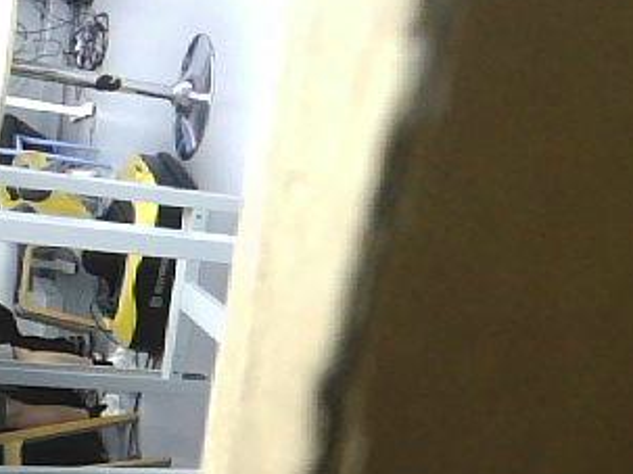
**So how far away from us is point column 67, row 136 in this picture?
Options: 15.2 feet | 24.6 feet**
15.2 feet

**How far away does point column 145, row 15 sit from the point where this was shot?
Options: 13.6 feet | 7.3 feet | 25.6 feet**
13.6 feet

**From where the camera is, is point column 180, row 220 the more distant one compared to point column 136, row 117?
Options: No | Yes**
No

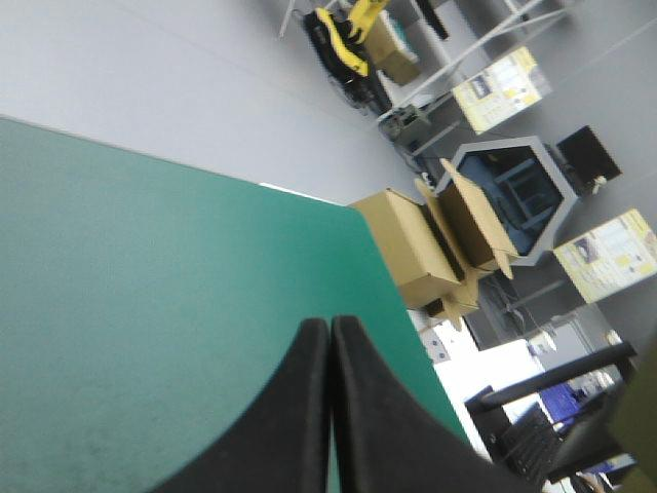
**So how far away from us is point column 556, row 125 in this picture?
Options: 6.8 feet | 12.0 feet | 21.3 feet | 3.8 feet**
12.0 feet

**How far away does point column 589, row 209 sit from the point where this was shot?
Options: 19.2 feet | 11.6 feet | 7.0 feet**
11.6 feet

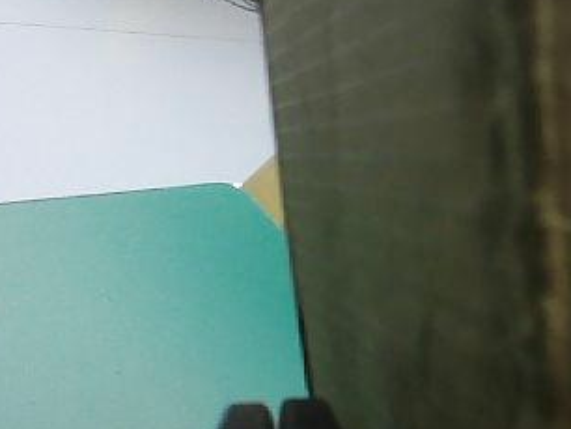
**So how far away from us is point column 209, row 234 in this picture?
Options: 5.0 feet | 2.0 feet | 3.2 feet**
3.2 feet

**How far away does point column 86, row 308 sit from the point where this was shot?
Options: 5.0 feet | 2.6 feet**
2.6 feet

